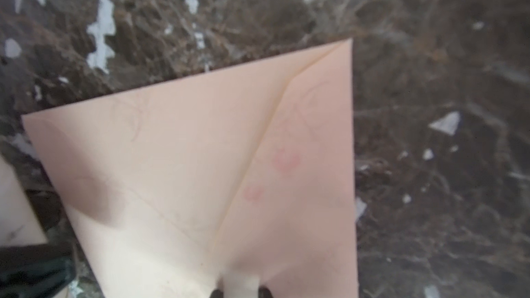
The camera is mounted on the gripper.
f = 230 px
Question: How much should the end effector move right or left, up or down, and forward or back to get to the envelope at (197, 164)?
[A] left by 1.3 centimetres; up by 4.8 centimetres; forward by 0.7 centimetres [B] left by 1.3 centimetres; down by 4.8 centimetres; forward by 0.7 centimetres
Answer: [A] left by 1.3 centimetres; up by 4.8 centimetres; forward by 0.7 centimetres

